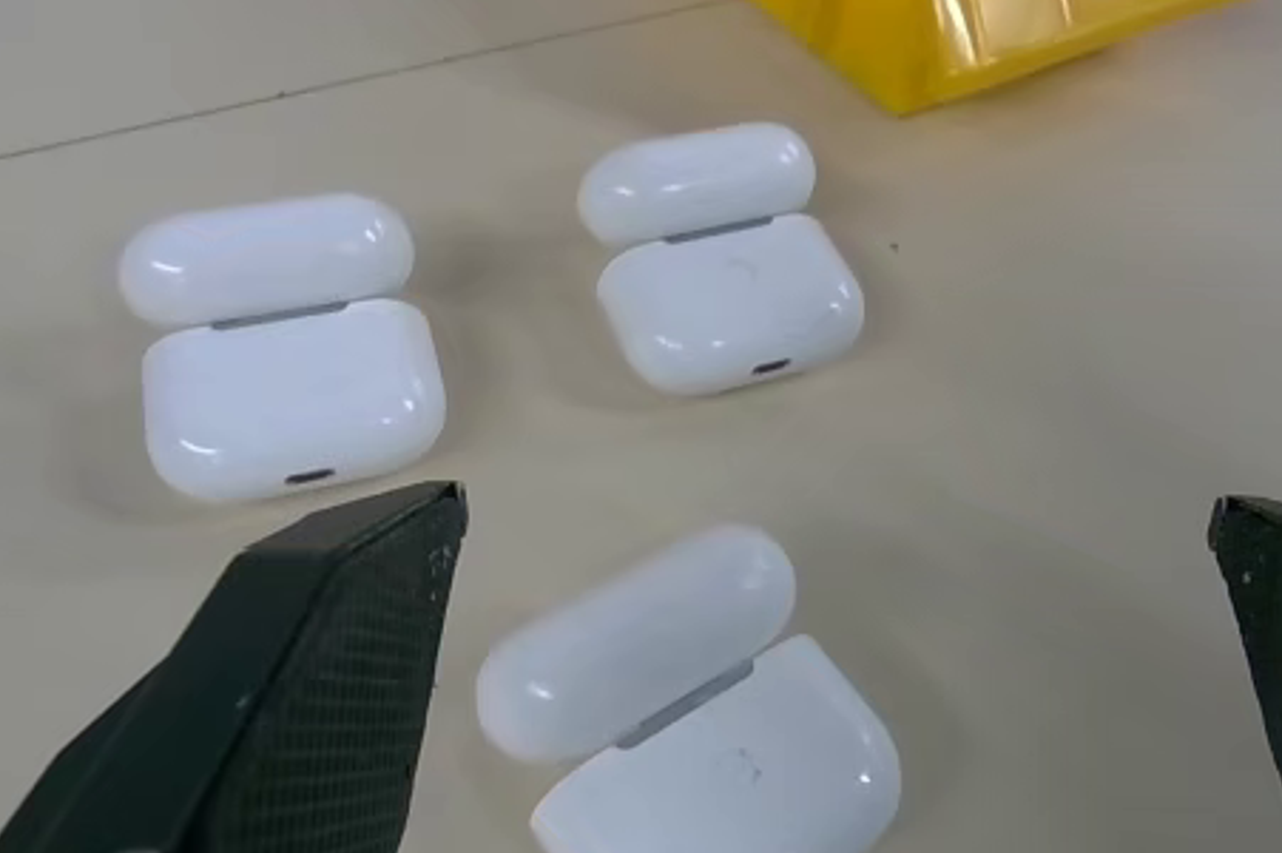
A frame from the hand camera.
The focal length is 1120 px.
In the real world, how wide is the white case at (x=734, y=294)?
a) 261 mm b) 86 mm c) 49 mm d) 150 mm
c) 49 mm
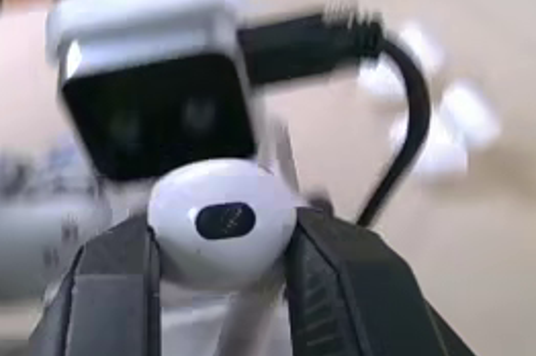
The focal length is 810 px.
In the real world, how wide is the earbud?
17 mm
